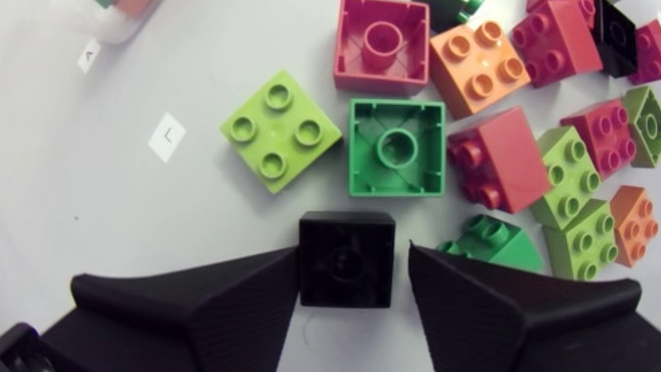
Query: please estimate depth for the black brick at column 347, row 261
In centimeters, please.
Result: 9.9cm
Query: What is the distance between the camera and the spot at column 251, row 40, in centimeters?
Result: 11.7cm
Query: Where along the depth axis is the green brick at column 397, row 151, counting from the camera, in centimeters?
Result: 10.2cm
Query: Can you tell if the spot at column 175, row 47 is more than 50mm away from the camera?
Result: yes
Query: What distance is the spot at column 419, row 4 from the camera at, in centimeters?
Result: 8.9cm
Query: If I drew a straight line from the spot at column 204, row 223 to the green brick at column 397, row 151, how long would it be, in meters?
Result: 0.086m
